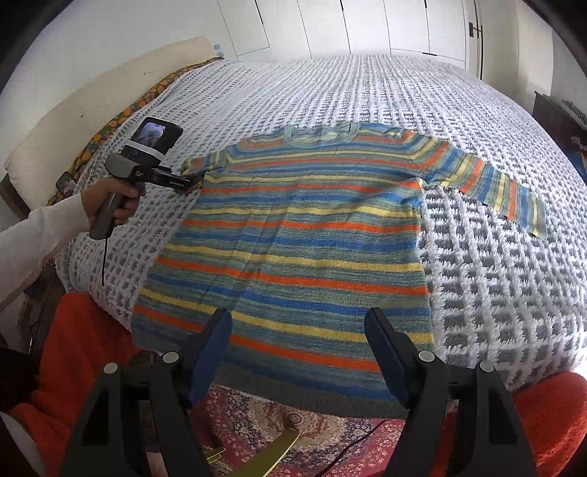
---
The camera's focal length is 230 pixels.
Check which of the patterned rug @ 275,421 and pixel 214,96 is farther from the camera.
Pixel 214,96
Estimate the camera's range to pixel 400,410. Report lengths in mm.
136 millimetres
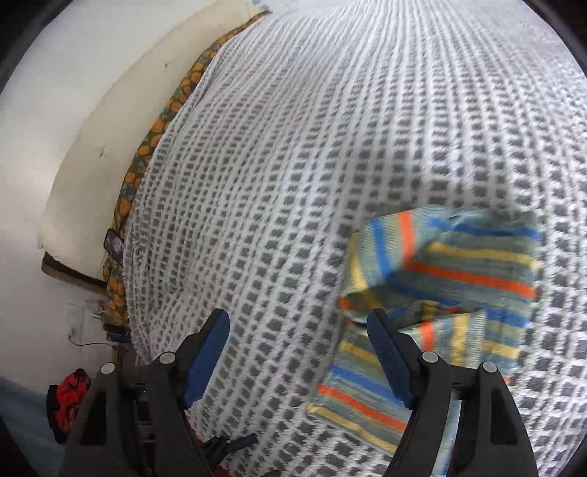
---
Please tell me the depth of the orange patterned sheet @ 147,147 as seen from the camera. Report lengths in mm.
539 millimetres
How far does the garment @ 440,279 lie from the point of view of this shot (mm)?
186 millimetres
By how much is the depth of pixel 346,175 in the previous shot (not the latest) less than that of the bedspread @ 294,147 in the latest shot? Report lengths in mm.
48 millimetres
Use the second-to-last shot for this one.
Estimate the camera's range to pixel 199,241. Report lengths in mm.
301 millimetres
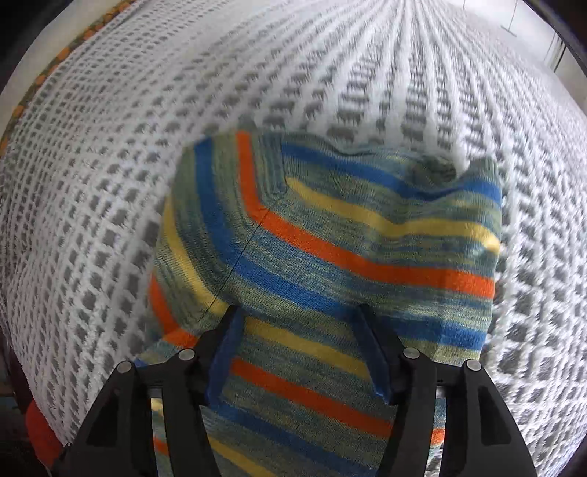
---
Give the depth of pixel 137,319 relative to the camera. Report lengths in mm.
135 millimetres
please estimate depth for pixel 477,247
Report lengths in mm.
87 millimetres
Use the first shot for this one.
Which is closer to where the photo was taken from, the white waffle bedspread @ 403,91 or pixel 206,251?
Pixel 206,251
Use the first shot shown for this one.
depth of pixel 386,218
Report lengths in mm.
256 millimetres
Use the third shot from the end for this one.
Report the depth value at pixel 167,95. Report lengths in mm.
757 millimetres
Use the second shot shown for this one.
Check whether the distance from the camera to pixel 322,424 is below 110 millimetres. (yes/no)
No
